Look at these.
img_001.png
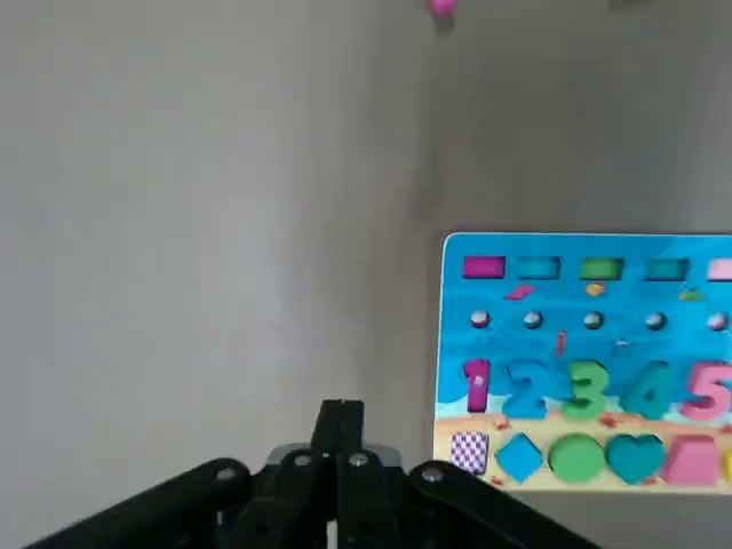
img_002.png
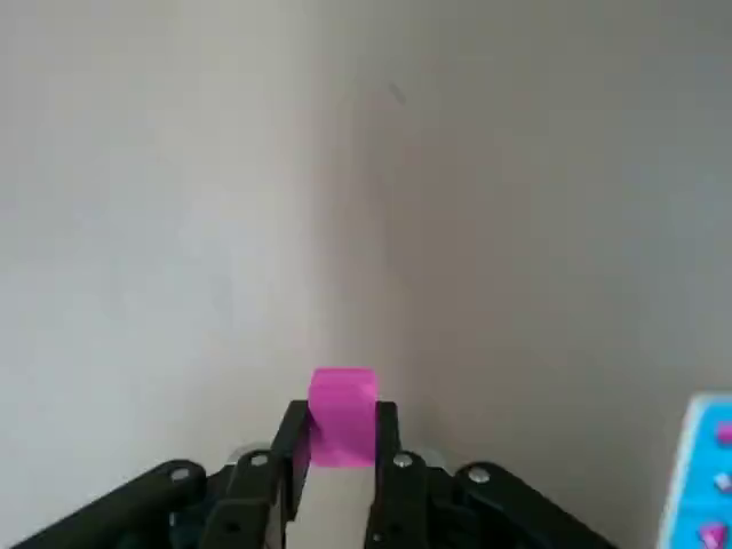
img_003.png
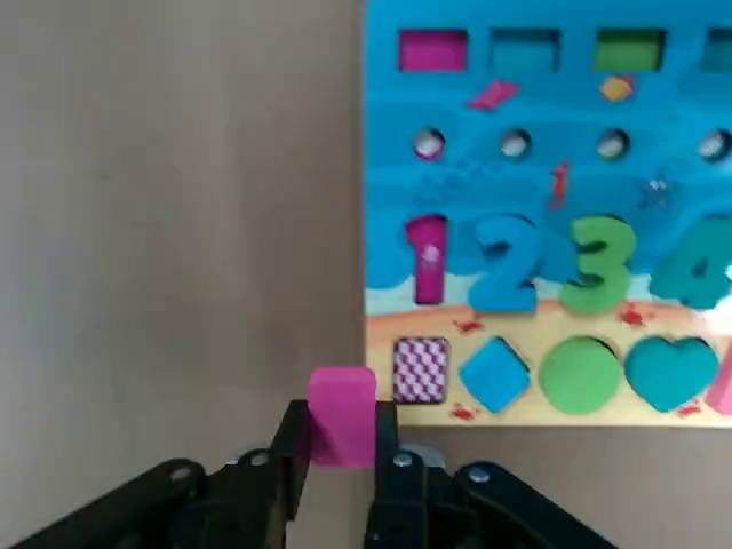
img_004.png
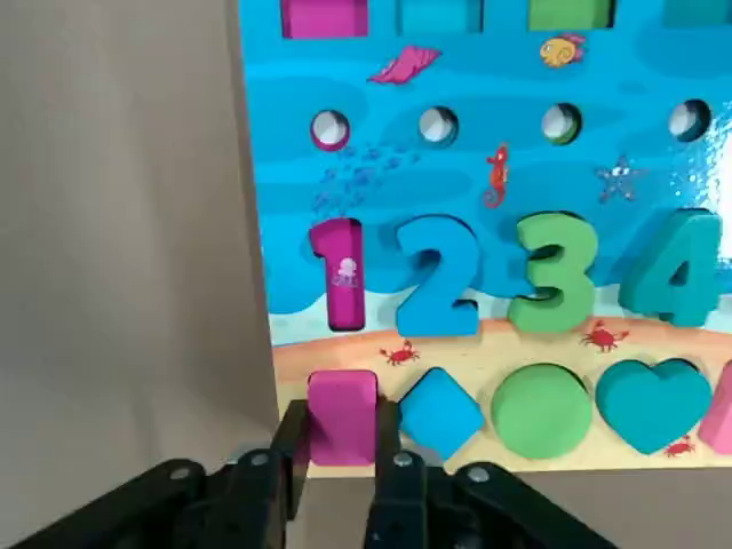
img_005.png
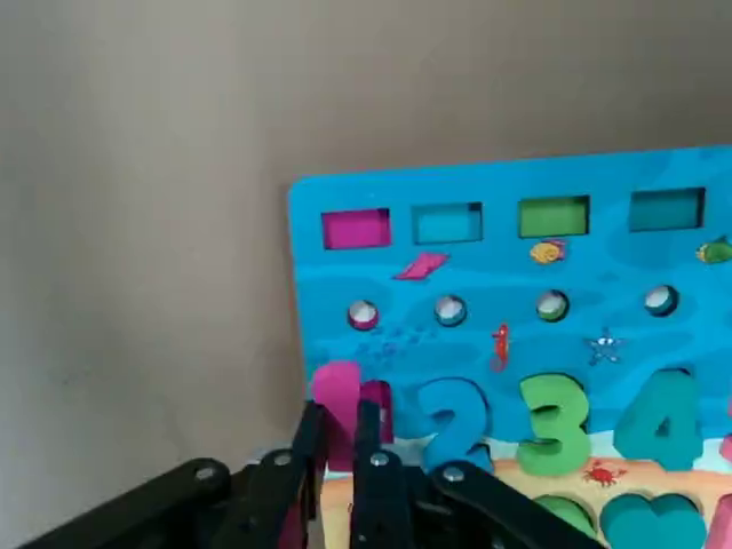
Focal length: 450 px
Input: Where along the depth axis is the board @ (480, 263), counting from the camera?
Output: 17.1 cm.
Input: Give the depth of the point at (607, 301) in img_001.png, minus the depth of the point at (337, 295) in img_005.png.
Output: 9.6 cm.
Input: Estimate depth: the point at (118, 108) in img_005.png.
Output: 17.0 cm.
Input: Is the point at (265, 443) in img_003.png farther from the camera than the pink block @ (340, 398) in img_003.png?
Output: Yes.
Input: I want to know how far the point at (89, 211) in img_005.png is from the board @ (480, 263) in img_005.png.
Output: 15.9 cm.
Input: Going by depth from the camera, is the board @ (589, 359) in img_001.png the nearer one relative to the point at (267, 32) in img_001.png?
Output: No.
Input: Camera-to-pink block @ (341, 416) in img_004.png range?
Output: 14.5 cm.
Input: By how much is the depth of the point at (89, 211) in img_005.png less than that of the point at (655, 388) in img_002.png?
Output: 6.1 cm.
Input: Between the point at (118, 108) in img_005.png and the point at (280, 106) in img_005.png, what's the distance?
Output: 6.4 cm.
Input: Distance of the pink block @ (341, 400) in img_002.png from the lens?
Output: 14.1 cm.
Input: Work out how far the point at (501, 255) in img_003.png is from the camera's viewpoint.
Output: 19.1 cm.
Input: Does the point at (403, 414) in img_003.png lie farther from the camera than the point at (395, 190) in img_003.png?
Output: Yes.
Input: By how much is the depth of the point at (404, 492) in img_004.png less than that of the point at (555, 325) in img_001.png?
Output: 18.3 cm.
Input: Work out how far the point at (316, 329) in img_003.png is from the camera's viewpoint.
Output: 20.6 cm.
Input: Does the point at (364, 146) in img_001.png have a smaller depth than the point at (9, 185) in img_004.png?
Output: No.
